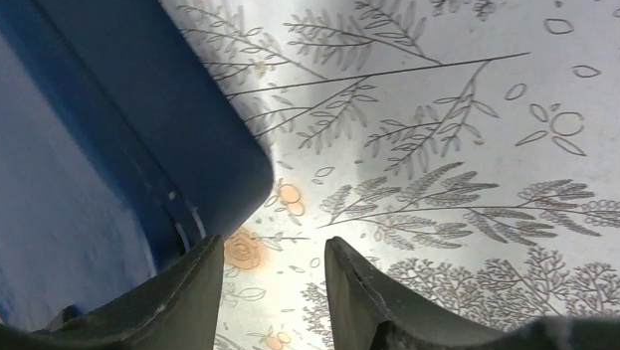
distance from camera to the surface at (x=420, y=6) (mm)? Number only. 138
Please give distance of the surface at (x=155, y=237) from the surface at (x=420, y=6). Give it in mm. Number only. 112
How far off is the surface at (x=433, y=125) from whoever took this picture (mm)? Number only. 153
